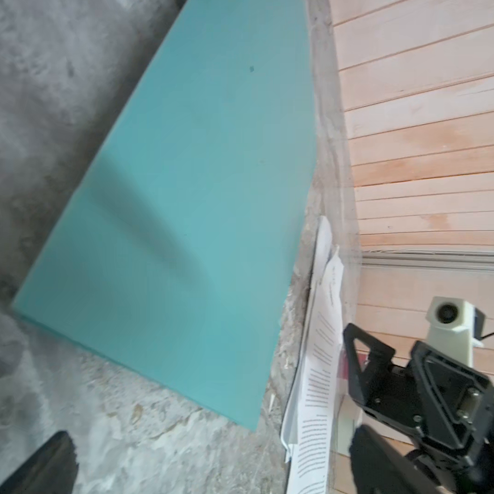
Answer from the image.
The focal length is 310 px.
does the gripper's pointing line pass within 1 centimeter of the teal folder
no
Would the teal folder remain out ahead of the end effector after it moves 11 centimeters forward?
no
